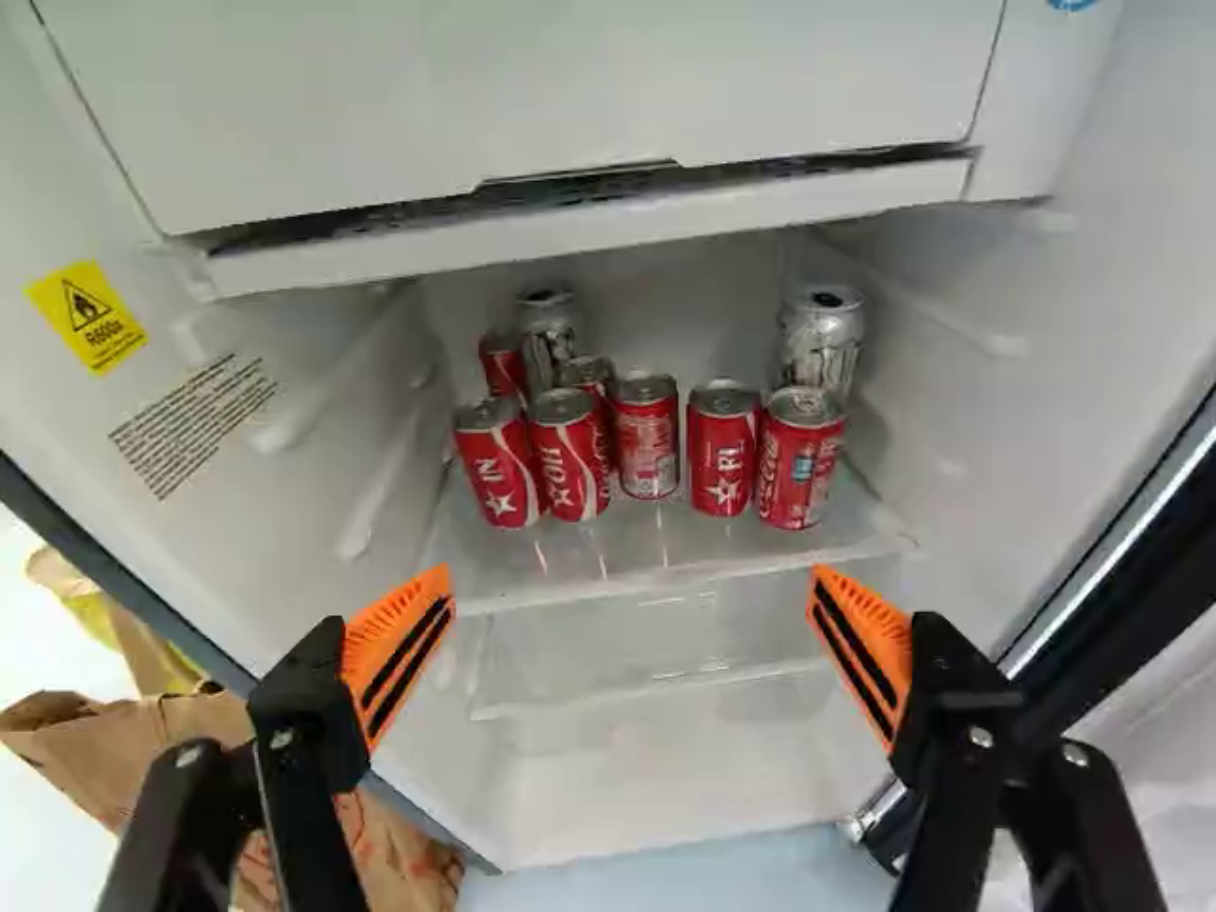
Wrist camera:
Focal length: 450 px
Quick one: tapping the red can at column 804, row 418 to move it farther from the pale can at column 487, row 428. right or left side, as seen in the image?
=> Left.
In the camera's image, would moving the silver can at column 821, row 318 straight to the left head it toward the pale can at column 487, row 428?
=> Yes.
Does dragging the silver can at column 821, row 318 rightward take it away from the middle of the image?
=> Yes.
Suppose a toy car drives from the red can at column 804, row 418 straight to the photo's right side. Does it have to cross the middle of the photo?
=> No.
